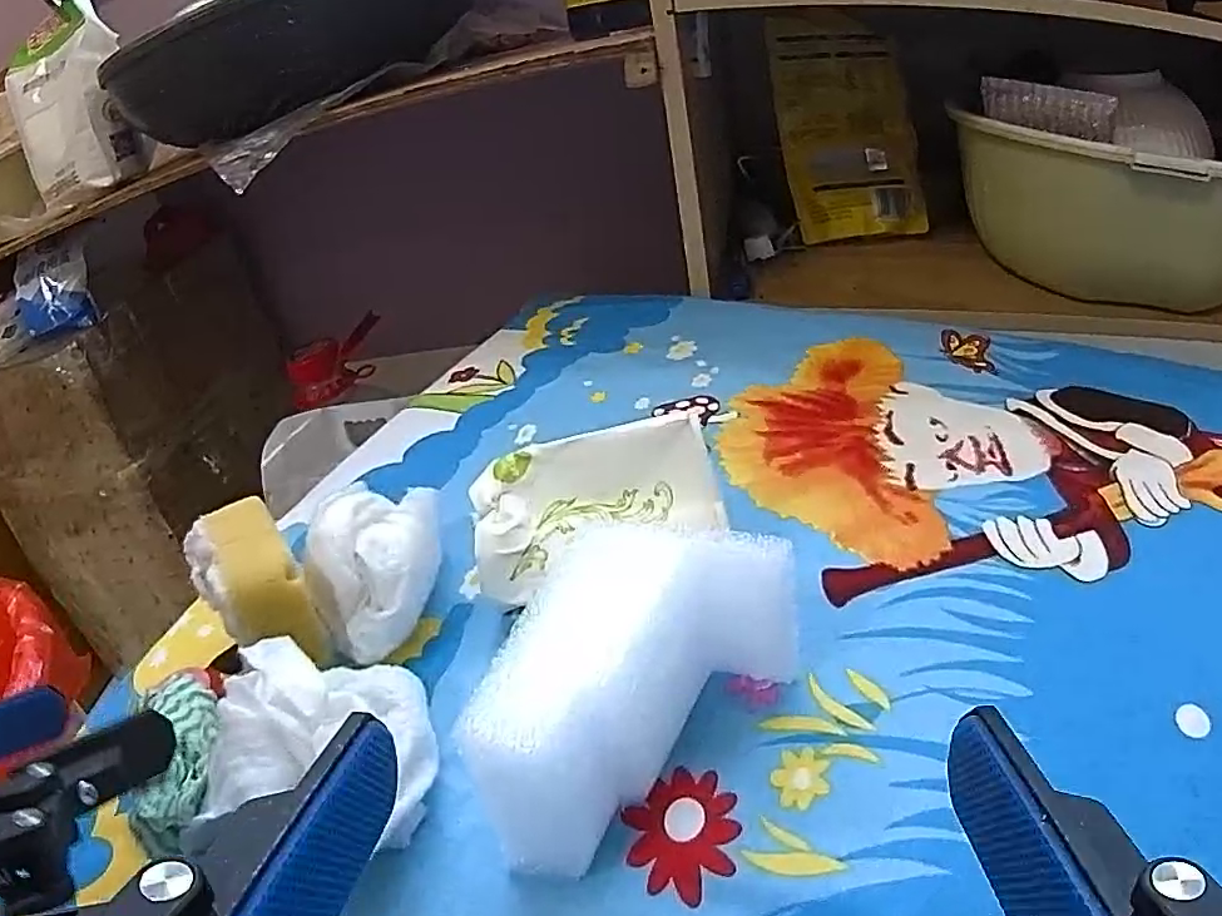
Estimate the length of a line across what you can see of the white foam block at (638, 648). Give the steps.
Physical span ≈ 9.9 cm
Edge pixels: (479, 796), (762, 534)
Span in the image = √((762 − 479)² + (796 − 534)²) = 386 px
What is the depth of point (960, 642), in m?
0.235
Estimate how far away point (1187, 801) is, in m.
0.174
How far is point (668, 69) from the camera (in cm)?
38.6
